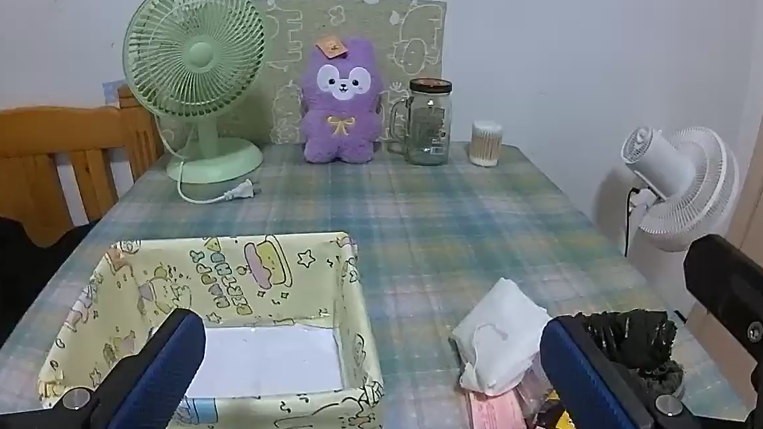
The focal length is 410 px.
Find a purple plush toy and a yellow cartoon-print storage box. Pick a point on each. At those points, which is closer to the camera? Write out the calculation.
Purple plush toy: at (342, 123), depth ≈ 66.5 cm
Yellow cartoon-print storage box: at (246, 278), depth ≈ 30.8 cm
Comparison: 30.8 < 66.5
Answer: yellow cartoon-print storage box
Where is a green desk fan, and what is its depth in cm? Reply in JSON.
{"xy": [195, 38], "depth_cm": 48.7}
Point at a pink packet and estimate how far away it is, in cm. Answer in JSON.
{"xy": [498, 419], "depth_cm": 25.3}
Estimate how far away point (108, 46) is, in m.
0.650
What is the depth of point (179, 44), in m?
0.485
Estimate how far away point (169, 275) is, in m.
0.297
